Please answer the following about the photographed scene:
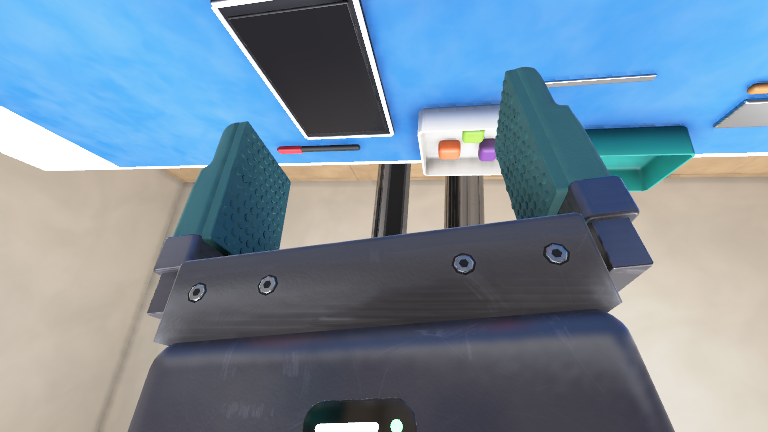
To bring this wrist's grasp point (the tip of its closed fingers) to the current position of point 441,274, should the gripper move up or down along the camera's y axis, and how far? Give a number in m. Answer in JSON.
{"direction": "down", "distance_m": 0.045}

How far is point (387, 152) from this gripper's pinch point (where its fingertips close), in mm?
352

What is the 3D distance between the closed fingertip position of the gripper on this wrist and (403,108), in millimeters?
270

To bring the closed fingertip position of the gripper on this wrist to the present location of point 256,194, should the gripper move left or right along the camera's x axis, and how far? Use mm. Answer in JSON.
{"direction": "left", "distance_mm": 46}

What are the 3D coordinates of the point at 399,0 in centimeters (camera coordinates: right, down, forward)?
(1.3, -17.7, 25.4)

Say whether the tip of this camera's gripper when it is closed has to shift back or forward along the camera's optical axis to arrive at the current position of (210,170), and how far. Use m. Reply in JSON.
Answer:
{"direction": "back", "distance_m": 0.022}

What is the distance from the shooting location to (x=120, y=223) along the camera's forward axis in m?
2.036

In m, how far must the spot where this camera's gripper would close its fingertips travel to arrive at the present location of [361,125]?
0.286

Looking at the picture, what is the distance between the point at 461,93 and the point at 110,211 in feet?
8.055

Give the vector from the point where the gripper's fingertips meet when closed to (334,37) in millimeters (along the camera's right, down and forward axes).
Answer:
(-43, -129, 154)

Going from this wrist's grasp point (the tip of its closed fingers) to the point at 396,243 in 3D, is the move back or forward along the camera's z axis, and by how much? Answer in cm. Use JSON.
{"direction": "back", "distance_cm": 5.8}

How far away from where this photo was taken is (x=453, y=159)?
0.458 m

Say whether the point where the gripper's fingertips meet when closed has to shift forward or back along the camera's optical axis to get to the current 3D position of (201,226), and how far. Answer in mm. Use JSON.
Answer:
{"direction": "back", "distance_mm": 35}

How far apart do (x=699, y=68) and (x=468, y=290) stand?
392 mm

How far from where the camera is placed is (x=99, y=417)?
1.930 metres

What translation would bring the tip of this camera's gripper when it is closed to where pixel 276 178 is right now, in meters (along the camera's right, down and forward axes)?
(-0.045, 0.017, 0.008)

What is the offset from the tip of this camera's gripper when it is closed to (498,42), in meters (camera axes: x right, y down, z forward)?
(0.106, -0.125, 0.155)

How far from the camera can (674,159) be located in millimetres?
379

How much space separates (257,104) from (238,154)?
0.328 metres

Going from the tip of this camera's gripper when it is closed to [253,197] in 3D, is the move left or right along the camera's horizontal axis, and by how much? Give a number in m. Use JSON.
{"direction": "left", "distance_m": 0.046}
